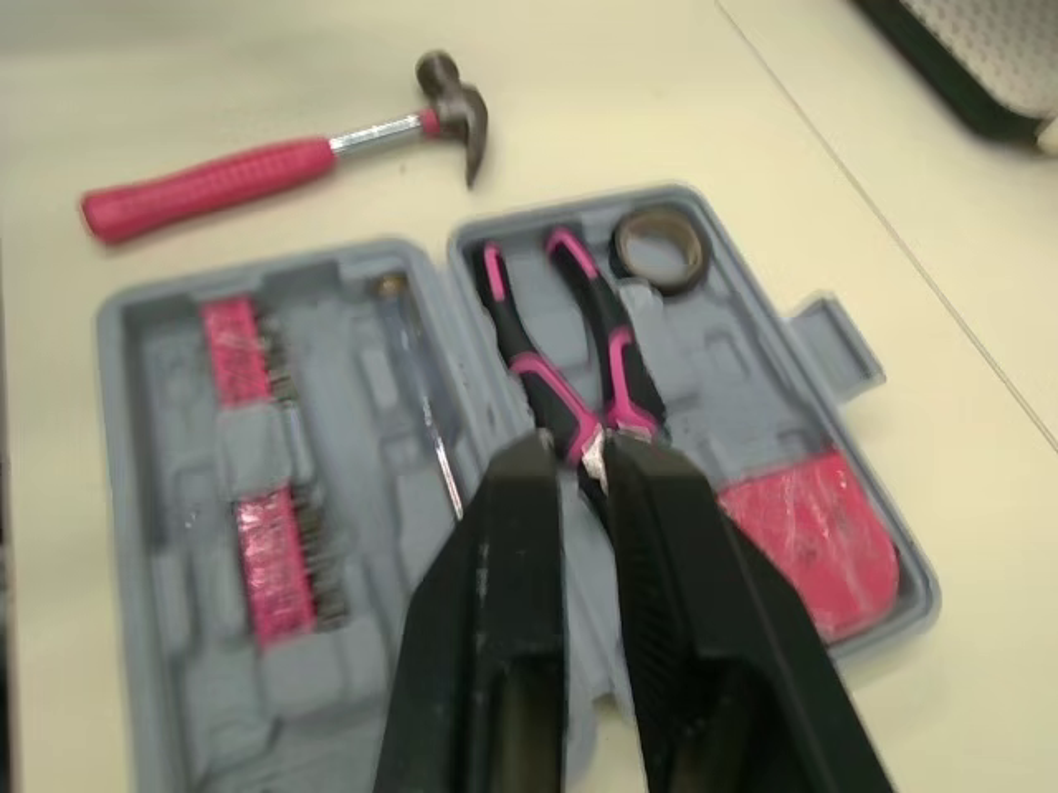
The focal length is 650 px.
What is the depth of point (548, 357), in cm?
24.5
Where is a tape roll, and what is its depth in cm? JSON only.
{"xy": [667, 223], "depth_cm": 28.1}
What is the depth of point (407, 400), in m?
0.230
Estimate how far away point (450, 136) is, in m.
0.303
